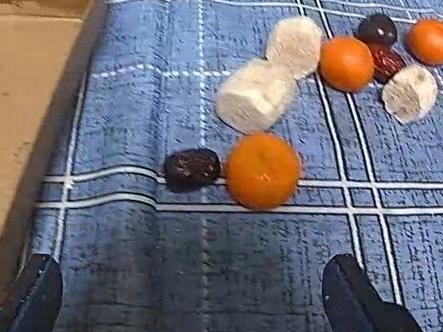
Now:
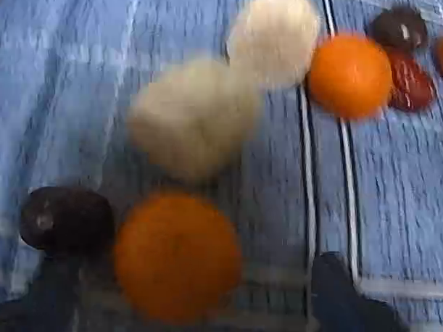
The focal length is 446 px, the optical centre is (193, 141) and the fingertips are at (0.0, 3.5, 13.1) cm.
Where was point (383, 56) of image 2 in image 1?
[367, 49]
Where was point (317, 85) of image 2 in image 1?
[326, 72]
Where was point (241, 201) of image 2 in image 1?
[292, 142]
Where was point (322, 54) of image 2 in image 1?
[326, 53]
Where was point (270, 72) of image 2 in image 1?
[297, 66]
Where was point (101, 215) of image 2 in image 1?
[213, 160]
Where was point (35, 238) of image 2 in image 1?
[176, 179]
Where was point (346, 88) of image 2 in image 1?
[346, 71]
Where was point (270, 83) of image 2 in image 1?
[297, 73]
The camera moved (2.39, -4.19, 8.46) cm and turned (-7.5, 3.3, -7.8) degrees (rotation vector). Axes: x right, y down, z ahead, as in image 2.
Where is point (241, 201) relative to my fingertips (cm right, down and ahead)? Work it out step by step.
Match in image 1: (292, 142)
Lens distortion: small
Corrected for the turn = (292, 142) rotated by (7.5, -3.3, 7.8) degrees = (269, 95)
Disparity in y = 95 - 201 = -106 px
Pixels from centre = 95 - 141 = -46 px
Depth = (focal length * move down - pixels from centre * move ahead) / disparity = (446 * (-4.19) - (-46) * 8.46) / (-106) = (-1868.74 - (-389.16)) / (-106) = -1479.58 / (-106) = 14.0 cm
Right of the camera = (x - centre x) * depth / focal length = (241 - 193) * 14.0 / 446 = 1.5 cm
Down from the camera = (y - centre y) * depth / focal length = (201 - 141) * 14.0 / 446 = 1.9 cm
From the fingertips = (right, down, depth) - fingertips = (1.5, 1.9, 14.0) - (0.0, 3.5, 13.1) = (1.5, -1.6, 0.9) cm
Would the fingertips close on that exact spot? maybe
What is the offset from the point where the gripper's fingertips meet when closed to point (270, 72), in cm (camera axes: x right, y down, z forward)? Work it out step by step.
Match in image 1: (297, 66)
Lens distortion: small
Corrected for the turn = (297, 66) rotated by (7.5, -3.3, 7.8) degrees = (286, 19)
Disparity in y = 19 - 72 = -53 px
Pixels from centre = 19 - 141 = -122 px
Depth = (focal length * move down - pixels from centre * move ahead) / disparity = (446 * (-4.19) - (-122) * 8.46) / (-53) = (-1868.74 - (-1032.12)) / (-53) = -836.62 / (-53) = 15.8 cm
Right of the camera = (x - centre x) * depth / focal length = (270 - 193) * 15.8 / 446 = 2.7 cm
Down from the camera = (y - centre y) * depth / focal length = (72 - 141) * 15.8 / 446 = -2.4 cm
From the fingertips = (right, down, depth) - fingertips = (2.7, -2.4, 15.8) - (0.0, 3.5, 13.1) = (2.7, -5.9, 2.7) cm
Would the fingertips close on that exact spot? no
